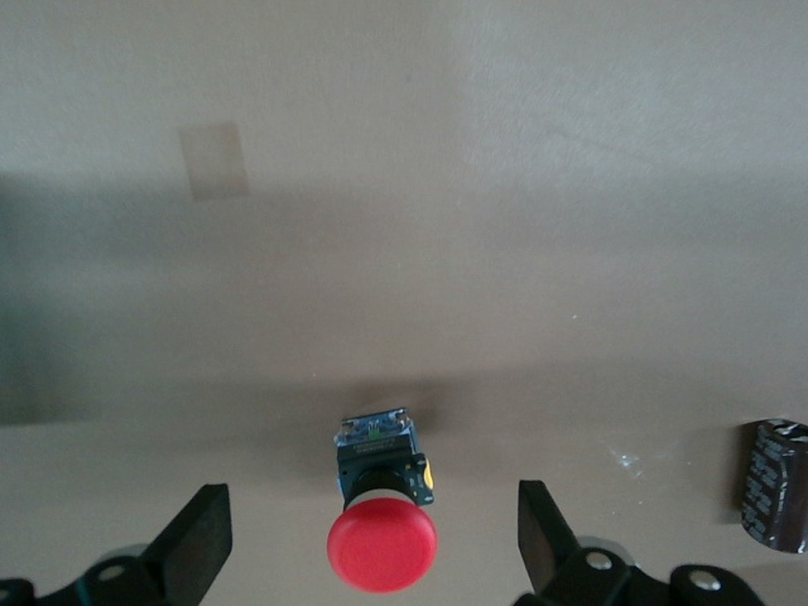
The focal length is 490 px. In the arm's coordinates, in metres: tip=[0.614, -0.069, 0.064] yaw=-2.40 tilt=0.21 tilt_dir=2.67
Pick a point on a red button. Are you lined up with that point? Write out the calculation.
Red button: pixel (383, 542)
Spot straight below the gripper: (374, 397)
Gap right in the picture ≈ 0.001 m
Gap up in the picture ≈ -0.018 m
Picture right, in the arm's axes = (cos(yaw), sin(yaw)) = (cos(-2.40), sin(-2.40)) = (-0.737, -0.675)
Picture up, in the arm's axes = (-sin(yaw), cos(yaw)) = (0.675, -0.737)
Move = gap right * picture right + gap up * picture up = 0.001 * (-0.737, -0.675) + (-0.018) * (0.675, -0.737) = (-0.013, 0.013) m
New position = tip + move = (0.614, -0.069) + (-0.013, 0.013) = (0.601, -0.056) m
Distance to move = sqrt((-0.013)^2 + 0.013^2) = 0.018 m
Lined up (within 0.02 m)? 0.018 < 0.02, so yes
